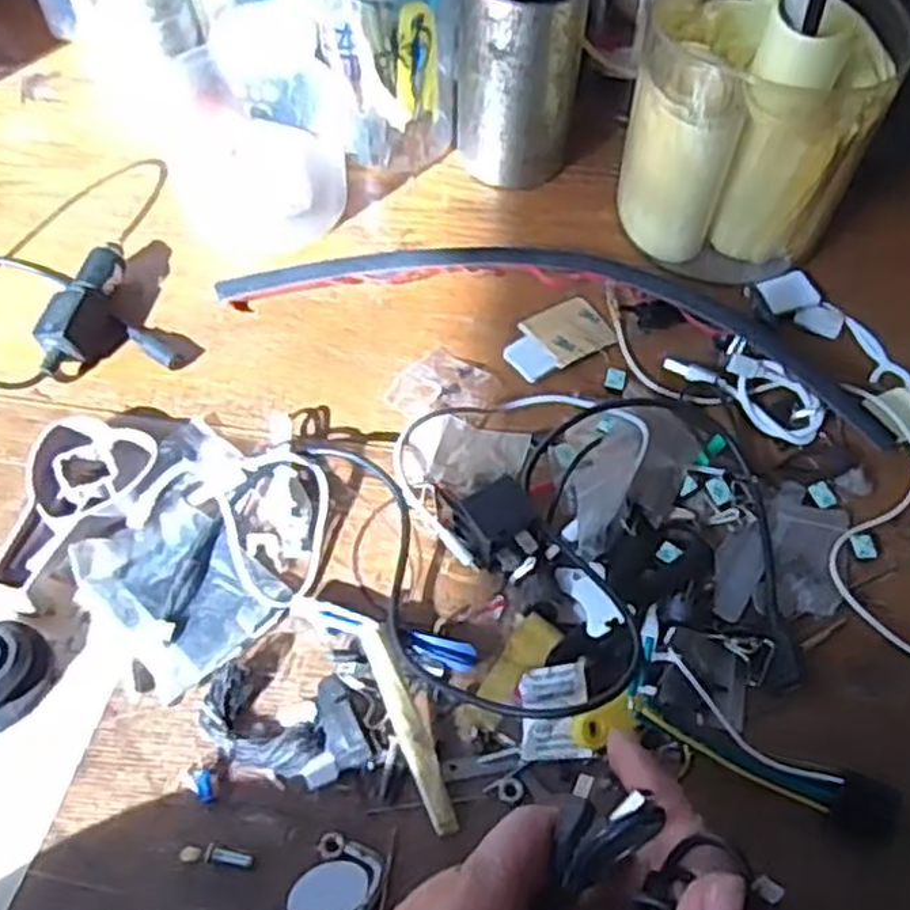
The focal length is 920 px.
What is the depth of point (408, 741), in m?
0.372
